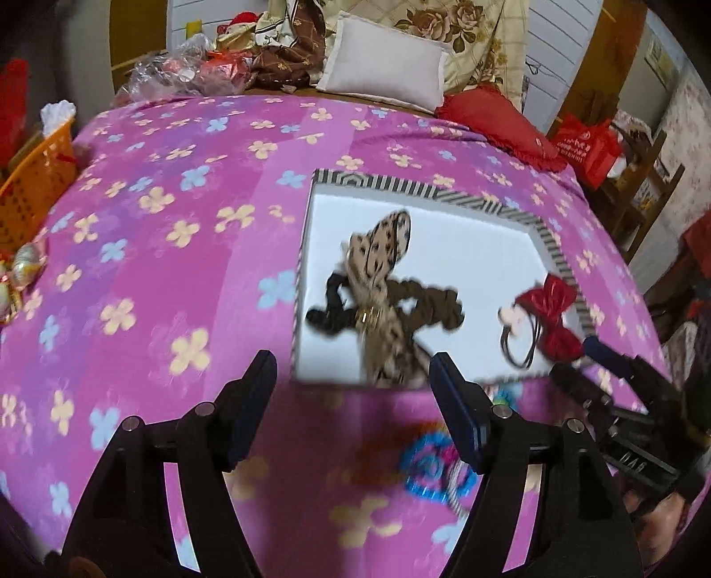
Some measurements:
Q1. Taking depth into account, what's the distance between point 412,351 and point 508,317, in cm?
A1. Around 14.3 centimeters.

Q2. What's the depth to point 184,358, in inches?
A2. Around 7.1 inches.

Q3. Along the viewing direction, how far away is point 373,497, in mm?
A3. Around 149 millimeters.

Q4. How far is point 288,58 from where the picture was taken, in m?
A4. Around 0.583 meters.

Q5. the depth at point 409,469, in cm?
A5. Around 15.9 centimeters.

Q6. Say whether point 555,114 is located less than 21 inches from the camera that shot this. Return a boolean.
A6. False

